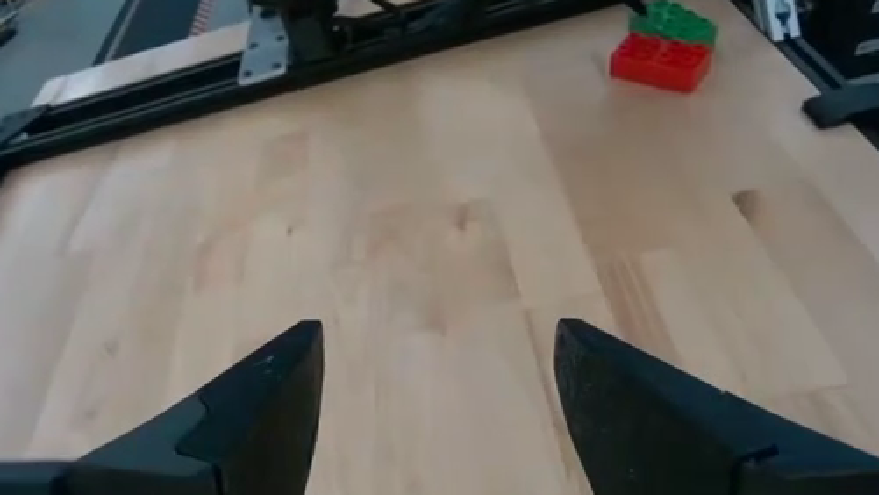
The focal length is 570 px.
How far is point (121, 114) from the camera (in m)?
0.584
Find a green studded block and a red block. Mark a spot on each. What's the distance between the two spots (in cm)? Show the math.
Green studded block: at (672, 23), depth ≈ 44.1 cm
Red block: at (664, 64), depth ≈ 42.2 cm
Offset across the image ≈ 4.2 cm
Depth offset = 44.1 − 42.2 = 1.9 cm
Distance = √(offset across the image² + depth offset²) = √(4.2² + 1.9²) = 4.6 cm
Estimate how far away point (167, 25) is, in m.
2.815
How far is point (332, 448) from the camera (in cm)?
31.5
